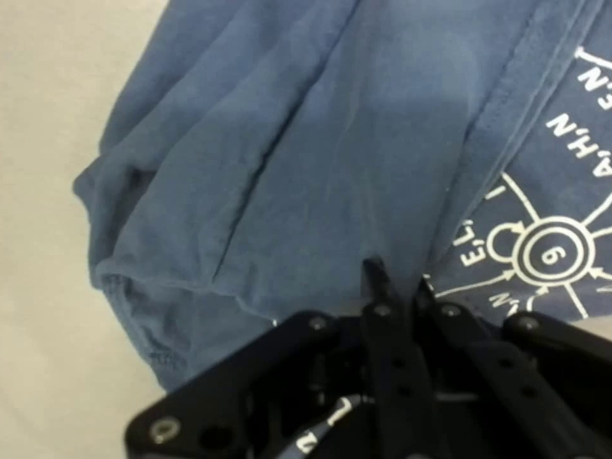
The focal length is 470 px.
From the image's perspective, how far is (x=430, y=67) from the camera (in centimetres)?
18.2

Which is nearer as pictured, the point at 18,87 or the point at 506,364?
the point at 506,364

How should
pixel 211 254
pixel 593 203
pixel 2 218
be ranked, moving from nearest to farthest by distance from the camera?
pixel 593 203
pixel 211 254
pixel 2 218

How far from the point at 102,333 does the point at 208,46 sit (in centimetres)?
19.6

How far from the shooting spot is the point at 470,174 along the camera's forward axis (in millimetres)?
181

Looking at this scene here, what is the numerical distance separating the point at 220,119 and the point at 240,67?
2.6 cm

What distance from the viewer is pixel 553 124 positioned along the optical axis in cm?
17.9

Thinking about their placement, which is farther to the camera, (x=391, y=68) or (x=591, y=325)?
(x=591, y=325)

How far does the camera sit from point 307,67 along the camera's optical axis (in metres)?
0.203

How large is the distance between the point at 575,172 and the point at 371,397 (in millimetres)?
137

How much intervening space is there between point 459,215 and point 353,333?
8.0cm

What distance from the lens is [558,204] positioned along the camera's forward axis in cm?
17.9

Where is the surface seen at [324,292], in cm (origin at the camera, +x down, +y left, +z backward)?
(2.7, -0.8, -19.9)

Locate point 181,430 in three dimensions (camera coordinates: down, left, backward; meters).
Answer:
(0.037, 0.023, -0.085)

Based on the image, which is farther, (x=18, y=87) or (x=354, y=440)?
(x=18, y=87)

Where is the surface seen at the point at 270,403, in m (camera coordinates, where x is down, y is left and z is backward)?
(0.039, 0.008, -0.103)

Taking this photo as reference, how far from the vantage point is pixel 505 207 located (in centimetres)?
18.3

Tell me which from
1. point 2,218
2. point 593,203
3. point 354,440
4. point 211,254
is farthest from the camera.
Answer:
point 2,218

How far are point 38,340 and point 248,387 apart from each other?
0.921 ft

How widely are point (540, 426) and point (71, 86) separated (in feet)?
0.895

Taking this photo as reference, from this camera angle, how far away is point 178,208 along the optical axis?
210mm

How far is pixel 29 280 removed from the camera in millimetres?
303

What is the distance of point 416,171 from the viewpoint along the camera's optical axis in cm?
18.2
